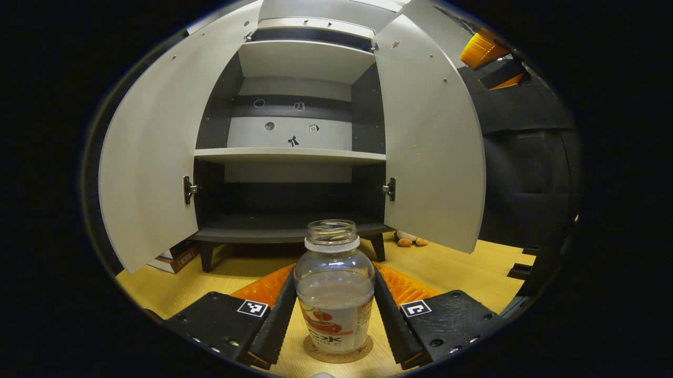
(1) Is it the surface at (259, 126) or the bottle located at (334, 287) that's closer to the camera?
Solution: the bottle located at (334, 287)
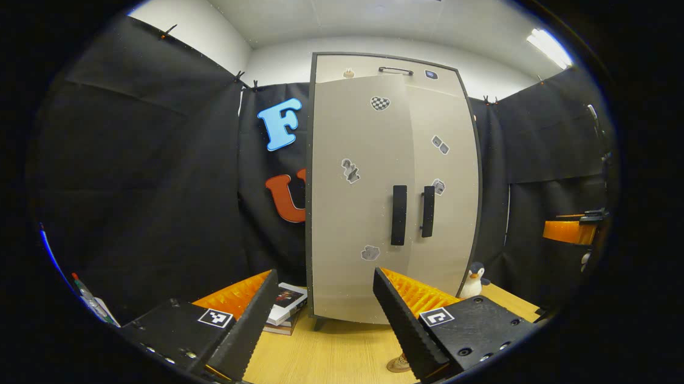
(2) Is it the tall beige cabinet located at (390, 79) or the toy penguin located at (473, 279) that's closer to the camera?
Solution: the tall beige cabinet
